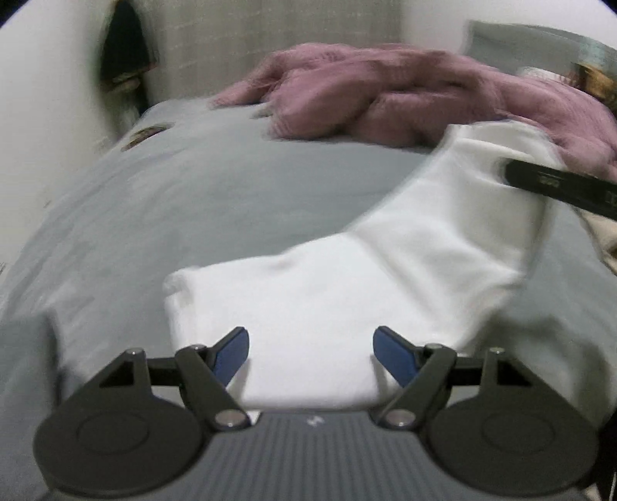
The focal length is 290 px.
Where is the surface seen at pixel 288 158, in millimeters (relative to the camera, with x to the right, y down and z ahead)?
(-49, -187, 478)

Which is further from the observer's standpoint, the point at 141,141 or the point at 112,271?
the point at 141,141

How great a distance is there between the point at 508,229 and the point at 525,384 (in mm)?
137

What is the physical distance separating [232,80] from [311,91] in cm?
199.8

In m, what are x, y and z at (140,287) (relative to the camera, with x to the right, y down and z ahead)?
(-0.168, 0.021, 0.236)

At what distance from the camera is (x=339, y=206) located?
1.133 ft

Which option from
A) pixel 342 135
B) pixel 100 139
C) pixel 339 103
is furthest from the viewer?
pixel 100 139

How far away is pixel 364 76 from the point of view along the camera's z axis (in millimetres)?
466

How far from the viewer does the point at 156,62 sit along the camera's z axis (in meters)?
1.616

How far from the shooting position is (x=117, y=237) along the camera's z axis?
0.297 meters

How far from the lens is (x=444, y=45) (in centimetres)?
174.1

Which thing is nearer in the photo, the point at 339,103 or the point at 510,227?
the point at 510,227

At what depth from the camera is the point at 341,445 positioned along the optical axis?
0.051 metres

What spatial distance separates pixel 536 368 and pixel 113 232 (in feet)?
1.557

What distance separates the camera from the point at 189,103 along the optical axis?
3.685ft

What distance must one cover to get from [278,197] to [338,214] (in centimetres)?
8.5

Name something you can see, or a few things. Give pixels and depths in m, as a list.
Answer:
- bed [193, 200]: 0.365 m

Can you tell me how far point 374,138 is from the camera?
531mm
